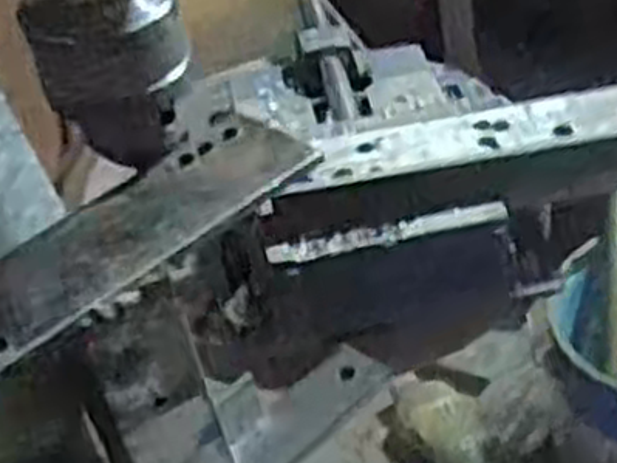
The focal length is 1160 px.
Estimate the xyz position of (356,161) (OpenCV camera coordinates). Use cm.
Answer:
(2.6, -3.6, 60.6)

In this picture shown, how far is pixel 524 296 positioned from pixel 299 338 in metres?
0.120

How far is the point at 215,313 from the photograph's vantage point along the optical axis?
63.1cm

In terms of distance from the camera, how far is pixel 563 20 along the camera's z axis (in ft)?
4.464

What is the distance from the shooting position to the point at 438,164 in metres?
0.604

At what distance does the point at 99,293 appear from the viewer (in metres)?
0.399

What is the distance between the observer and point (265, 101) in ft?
2.329

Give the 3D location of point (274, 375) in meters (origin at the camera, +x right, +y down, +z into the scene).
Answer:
(-0.016, 0.075, 0.615)

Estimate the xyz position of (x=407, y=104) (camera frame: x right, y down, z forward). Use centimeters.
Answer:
(6.0, -7.6, 69.4)

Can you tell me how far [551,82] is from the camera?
1.413m

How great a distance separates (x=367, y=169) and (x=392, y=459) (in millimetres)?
558

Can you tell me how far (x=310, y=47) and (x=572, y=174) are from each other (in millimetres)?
197

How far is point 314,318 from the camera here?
608mm

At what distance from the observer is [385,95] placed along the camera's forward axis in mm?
707

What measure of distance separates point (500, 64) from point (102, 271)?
3.693ft

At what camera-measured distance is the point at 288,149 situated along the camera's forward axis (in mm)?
449
